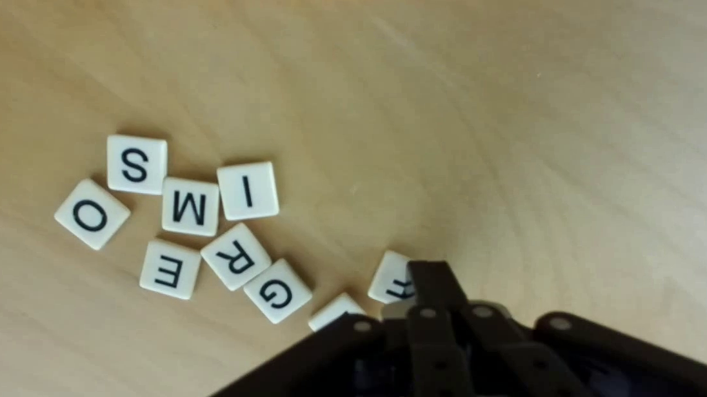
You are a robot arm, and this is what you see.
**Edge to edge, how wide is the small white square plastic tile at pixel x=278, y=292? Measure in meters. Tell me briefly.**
Roughly 0.019 meters.

